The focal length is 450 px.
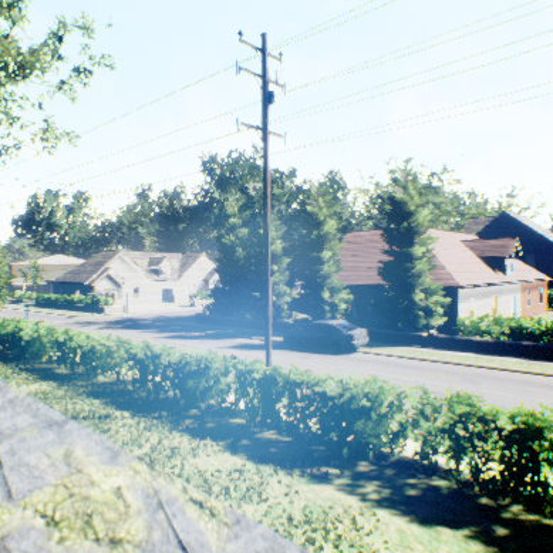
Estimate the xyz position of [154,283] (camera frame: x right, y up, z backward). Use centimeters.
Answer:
(-1837, -112, -6610)

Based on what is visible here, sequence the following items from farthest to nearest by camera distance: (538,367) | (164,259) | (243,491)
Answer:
1. (164,259)
2. (538,367)
3. (243,491)

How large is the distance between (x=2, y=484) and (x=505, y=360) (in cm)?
2494

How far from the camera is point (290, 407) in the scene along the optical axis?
465 inches

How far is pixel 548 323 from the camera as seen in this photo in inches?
930

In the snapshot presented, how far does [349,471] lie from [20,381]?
14500 mm

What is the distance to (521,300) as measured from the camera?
1629 inches

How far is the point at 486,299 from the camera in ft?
112

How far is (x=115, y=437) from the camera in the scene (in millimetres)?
11991

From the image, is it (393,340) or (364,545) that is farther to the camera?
(393,340)

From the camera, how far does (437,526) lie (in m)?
8.17

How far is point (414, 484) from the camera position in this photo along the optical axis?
384 inches

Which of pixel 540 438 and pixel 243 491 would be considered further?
pixel 243 491

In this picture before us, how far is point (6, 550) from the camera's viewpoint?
563mm

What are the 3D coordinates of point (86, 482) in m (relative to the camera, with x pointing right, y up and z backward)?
(-0.30, -0.32, -0.69)

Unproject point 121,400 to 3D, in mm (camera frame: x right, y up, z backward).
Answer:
(-5459, -4330, -15480)

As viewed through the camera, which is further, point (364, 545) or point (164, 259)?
point (164, 259)

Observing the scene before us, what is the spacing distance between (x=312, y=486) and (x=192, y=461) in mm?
2935

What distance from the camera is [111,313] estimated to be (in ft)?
161

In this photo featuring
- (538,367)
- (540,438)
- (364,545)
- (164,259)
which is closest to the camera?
(364,545)

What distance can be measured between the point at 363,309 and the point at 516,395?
674 inches

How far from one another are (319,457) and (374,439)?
1560 mm

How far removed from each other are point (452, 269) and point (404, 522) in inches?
1008
